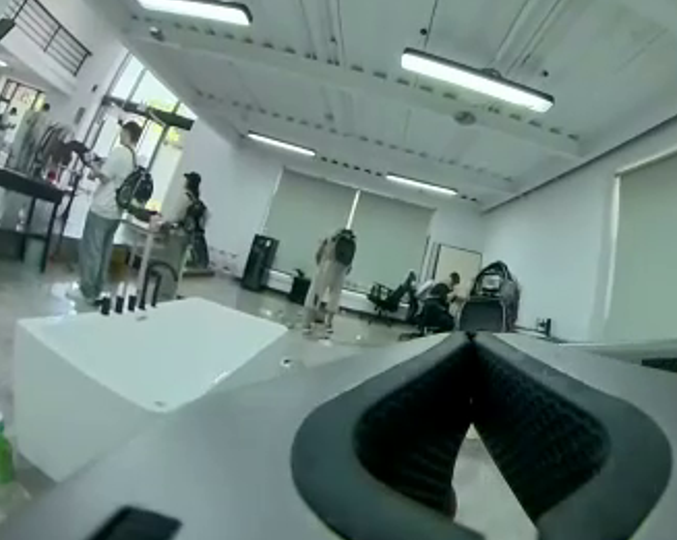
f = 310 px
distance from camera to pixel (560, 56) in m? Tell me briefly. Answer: Somewhere near 1.49m.
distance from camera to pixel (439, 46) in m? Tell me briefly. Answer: Somewhere near 1.95m.
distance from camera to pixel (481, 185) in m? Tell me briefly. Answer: Somewhere near 4.30m.
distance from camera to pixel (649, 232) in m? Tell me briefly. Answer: Somewhere near 1.77m.
